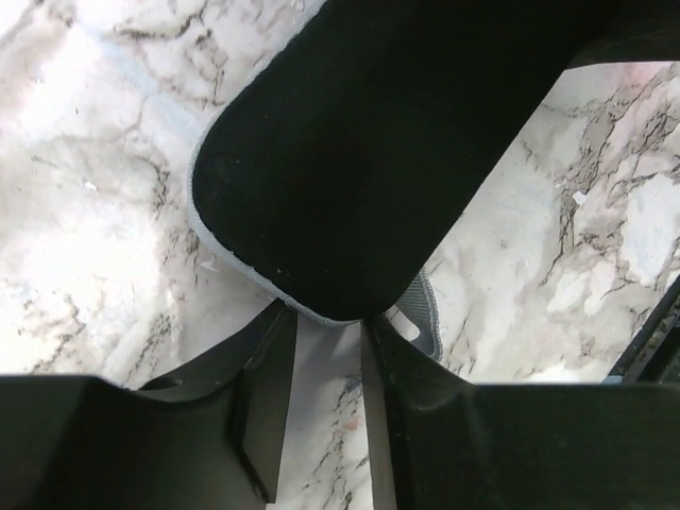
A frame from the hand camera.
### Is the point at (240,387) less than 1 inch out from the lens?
no

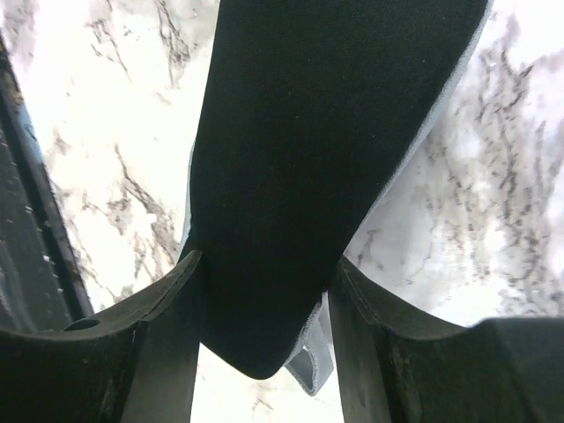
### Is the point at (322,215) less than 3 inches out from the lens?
no

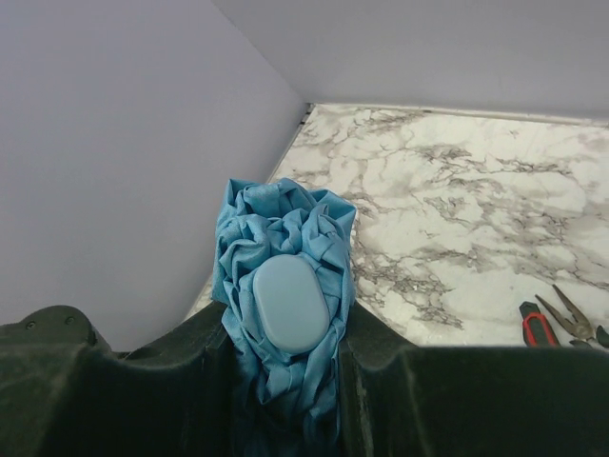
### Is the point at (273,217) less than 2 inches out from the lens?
no

